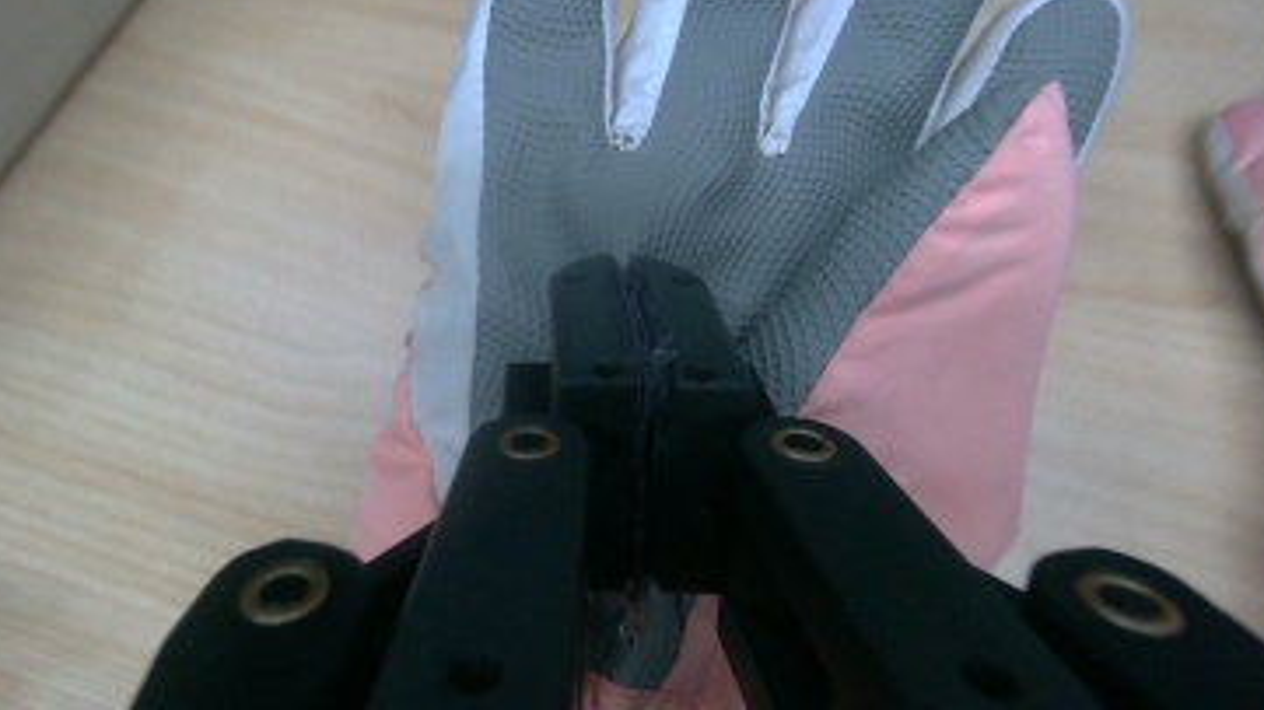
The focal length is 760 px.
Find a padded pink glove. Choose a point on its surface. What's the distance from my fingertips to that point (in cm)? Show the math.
Where the fingertips would meet: at (605, 334), depth ≈ 11.2 cm
Padded pink glove: at (772, 145), depth ≈ 11.1 cm
Ahead = object depth - fingertip depth = 11.1 - 11.2 = -0.1 cm
Right of the fingertips ≈ 2.4 cm
Down from the fingertips ≈ -2.8 cm
Distance = sqrt(ahead^2 + right^2 + down^2) = sqrt((-0.1)^2 + 2.4^2 + (-2.8)^2) = 3.7 cm
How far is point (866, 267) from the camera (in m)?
0.095
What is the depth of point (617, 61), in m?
0.119
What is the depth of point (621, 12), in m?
0.289
